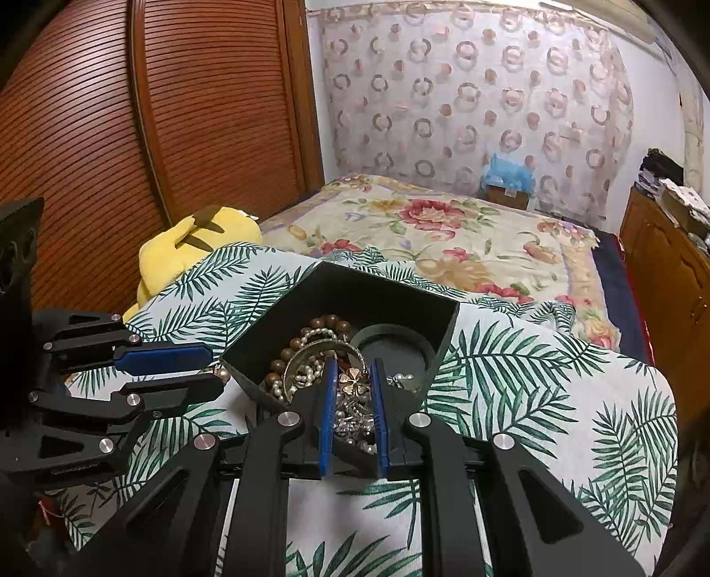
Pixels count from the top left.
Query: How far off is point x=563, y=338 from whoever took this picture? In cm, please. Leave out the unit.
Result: 21
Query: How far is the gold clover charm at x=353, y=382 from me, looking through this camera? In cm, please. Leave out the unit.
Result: 17
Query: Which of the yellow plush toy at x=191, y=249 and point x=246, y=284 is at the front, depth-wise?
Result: point x=246, y=284
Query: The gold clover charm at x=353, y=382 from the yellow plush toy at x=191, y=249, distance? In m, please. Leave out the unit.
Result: 0.61
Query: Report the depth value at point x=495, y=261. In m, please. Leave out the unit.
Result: 0.79
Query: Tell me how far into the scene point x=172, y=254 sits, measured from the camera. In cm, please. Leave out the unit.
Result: 54
